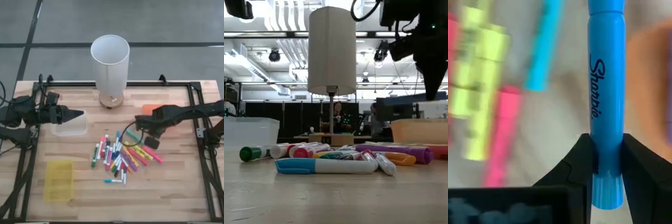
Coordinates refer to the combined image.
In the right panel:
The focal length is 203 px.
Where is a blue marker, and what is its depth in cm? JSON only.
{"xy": [605, 81], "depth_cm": 8.9}
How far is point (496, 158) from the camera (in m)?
0.21
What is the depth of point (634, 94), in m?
0.21
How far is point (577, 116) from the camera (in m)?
0.21
